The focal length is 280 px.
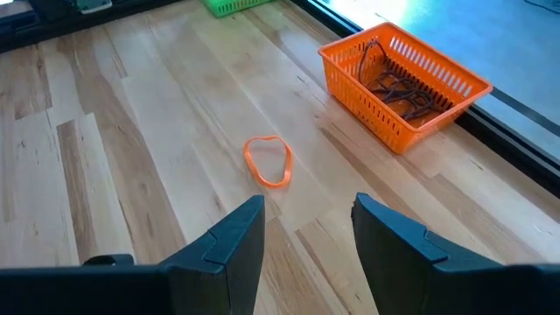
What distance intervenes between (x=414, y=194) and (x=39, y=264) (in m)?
0.348

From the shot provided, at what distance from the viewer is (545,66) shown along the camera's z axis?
1701 millimetres

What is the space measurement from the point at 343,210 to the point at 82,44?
483 mm

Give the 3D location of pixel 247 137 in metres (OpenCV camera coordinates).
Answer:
(-0.044, -0.022, 0.326)

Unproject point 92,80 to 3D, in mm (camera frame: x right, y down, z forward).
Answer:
(-272, -107, 396)

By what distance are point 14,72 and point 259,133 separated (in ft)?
1.275

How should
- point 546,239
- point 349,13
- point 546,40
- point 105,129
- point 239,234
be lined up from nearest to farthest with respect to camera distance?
point 239,234
point 546,239
point 105,129
point 349,13
point 546,40

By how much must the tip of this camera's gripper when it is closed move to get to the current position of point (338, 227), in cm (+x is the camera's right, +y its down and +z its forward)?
(3.8, 4.5, 15.1)

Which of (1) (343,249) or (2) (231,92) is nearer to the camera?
(1) (343,249)

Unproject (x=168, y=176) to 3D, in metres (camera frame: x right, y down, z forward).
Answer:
(-0.123, 0.020, 0.298)

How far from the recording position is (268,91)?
0.371 m

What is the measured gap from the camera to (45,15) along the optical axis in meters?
0.448

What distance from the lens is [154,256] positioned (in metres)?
0.249

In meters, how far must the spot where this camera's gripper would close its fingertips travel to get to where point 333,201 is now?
0.172

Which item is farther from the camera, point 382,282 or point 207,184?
point 207,184

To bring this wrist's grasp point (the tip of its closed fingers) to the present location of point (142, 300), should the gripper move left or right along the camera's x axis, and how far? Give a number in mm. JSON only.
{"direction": "left", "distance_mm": 28}

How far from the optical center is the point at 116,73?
0.403m

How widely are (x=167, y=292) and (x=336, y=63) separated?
31.0 cm

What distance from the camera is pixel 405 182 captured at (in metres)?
0.286

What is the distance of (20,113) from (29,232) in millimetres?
187

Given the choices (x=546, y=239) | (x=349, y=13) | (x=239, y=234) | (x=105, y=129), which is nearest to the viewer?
(x=239, y=234)

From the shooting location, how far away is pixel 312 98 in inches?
14.21

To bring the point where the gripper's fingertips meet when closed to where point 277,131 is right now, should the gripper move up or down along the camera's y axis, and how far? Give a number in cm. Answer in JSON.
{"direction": "up", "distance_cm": 4.8}

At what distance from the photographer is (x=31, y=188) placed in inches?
11.56

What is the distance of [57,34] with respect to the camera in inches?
18.28

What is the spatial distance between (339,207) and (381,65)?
0.213m

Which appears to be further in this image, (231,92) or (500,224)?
(231,92)
